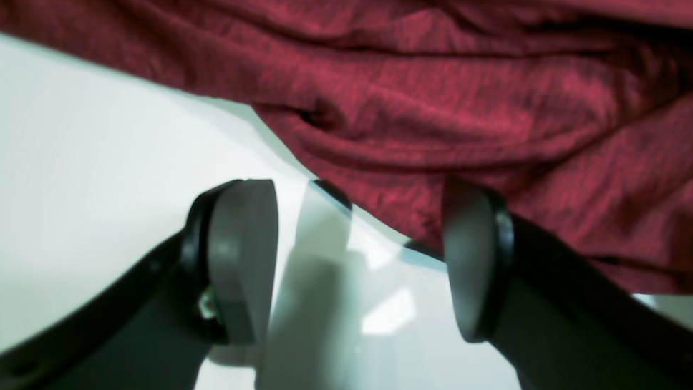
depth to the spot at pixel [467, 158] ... 15 centimetres
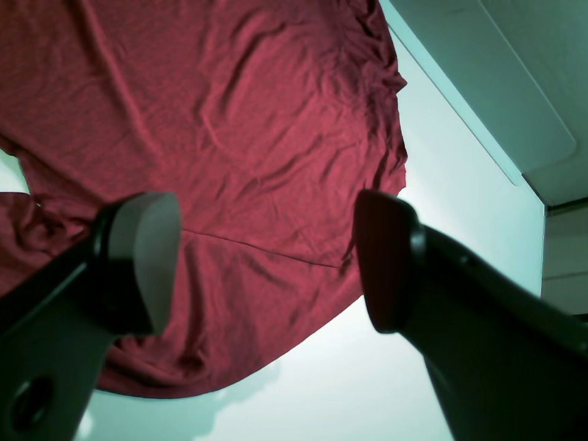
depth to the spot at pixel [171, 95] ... 27 centimetres
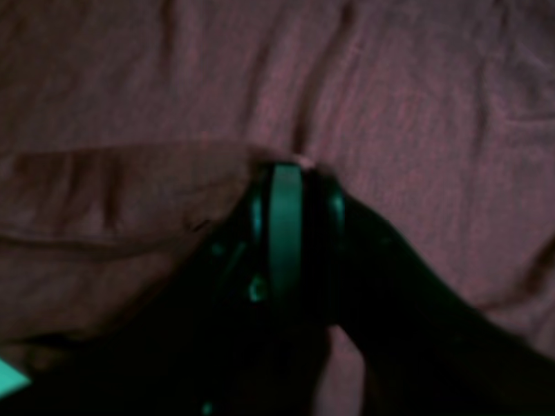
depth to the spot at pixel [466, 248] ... 16 centimetres
